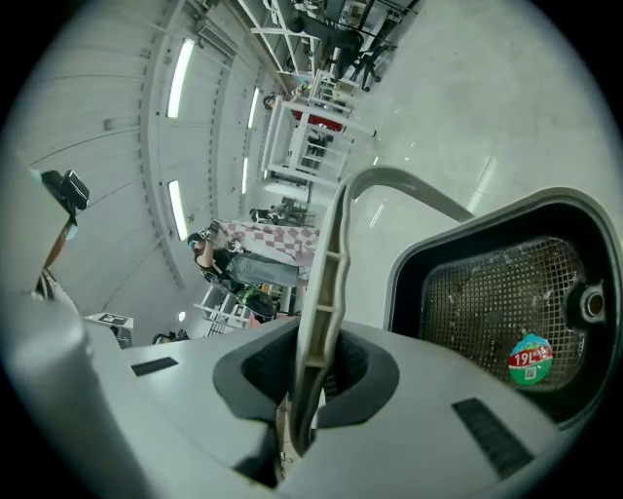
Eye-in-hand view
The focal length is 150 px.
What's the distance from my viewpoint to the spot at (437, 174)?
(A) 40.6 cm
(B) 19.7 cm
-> (A)
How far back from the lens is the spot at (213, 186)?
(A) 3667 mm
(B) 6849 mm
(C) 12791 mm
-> (A)
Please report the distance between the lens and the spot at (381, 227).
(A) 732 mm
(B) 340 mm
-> (A)
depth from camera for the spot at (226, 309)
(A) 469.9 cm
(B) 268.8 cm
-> (B)
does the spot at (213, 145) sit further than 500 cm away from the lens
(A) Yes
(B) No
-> (B)
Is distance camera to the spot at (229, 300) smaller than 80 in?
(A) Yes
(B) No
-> (B)
